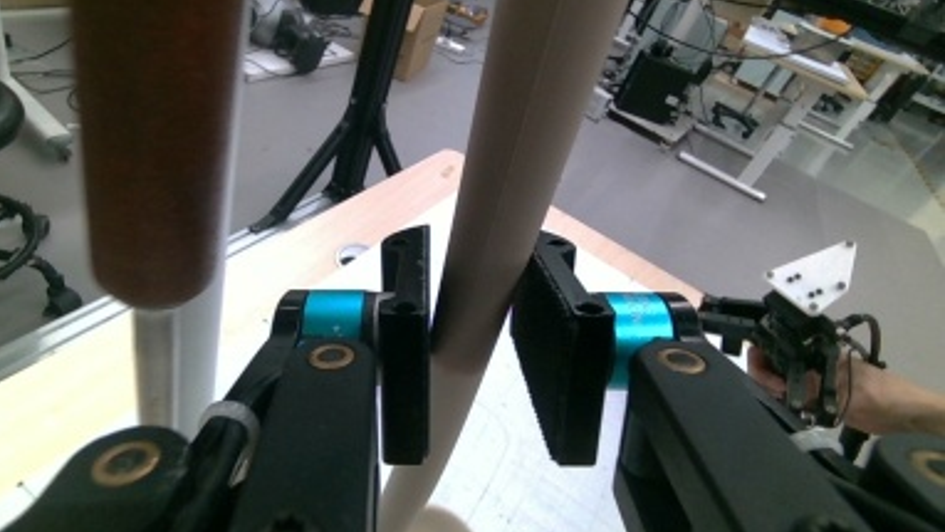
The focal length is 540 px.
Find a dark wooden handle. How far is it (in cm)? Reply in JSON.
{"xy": [157, 1], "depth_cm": 4.5}
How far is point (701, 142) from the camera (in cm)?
331.5
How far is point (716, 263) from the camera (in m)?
2.187
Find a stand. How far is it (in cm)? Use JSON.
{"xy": [359, 134], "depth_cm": 158.6}
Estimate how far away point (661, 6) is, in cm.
314.7
